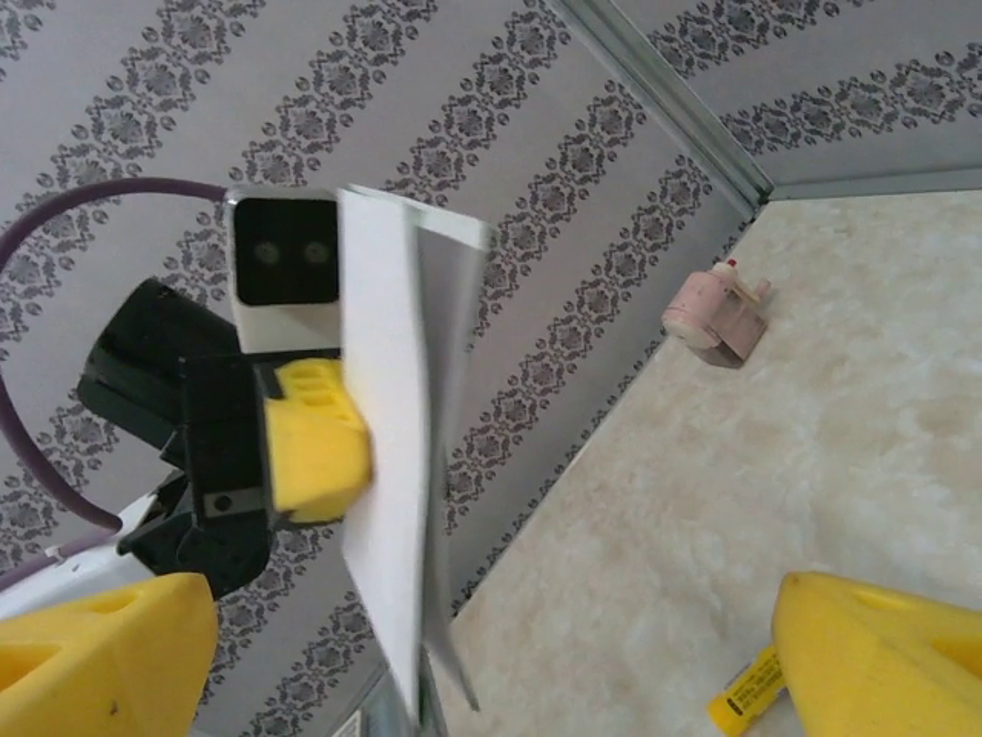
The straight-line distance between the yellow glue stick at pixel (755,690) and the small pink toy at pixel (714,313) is 330 millimetres.
